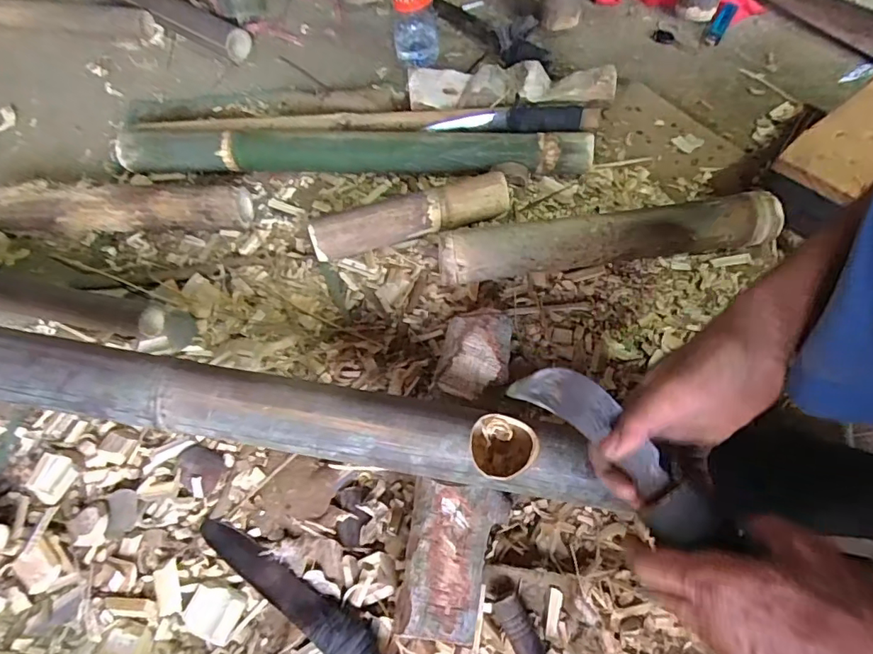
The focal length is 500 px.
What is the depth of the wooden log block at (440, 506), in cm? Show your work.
Opposite edges: (493, 308), (438, 640)
Actual size ~ 34.9 cm
Size in the image = sqrt((493 - 438)**2 + (640 - 308)**2) = 337 px
Distance from the camera = focal length * actual size / size in the image = 500 * 34.9 / 337 = 51.8 cm
